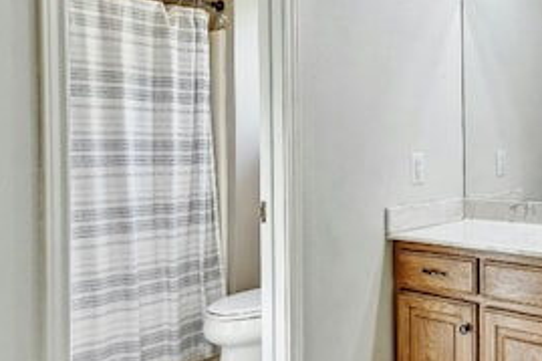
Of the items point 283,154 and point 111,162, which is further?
point 111,162

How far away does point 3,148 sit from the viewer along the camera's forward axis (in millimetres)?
1364

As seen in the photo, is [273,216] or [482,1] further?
[482,1]

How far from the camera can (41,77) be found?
139 centimetres

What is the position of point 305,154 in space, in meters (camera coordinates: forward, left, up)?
(1.96, -0.13, 0.10)

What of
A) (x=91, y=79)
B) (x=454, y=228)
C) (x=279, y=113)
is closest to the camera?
(x=279, y=113)

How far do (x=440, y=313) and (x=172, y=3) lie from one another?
2.57m

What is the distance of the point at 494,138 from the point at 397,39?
2.35 ft

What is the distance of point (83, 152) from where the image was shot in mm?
3092

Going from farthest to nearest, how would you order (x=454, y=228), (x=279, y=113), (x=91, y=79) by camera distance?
(x=91, y=79)
(x=454, y=228)
(x=279, y=113)

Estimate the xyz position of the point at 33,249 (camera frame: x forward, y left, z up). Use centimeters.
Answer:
(141, 50, -14)

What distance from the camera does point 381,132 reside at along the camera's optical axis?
2199mm

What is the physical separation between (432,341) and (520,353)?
0.38 m

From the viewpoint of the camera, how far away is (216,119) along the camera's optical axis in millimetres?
3559

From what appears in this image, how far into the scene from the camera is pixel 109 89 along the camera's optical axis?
3154 mm

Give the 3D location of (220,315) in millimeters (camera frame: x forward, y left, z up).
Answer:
(2894, 209, -635)

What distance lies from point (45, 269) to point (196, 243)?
204 centimetres

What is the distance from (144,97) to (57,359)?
6.56 feet

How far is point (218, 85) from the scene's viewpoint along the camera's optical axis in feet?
11.6

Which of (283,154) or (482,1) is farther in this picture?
(482,1)

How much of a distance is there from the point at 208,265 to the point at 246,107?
0.95 metres

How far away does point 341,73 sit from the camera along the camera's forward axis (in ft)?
6.69

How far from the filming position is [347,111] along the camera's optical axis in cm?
207
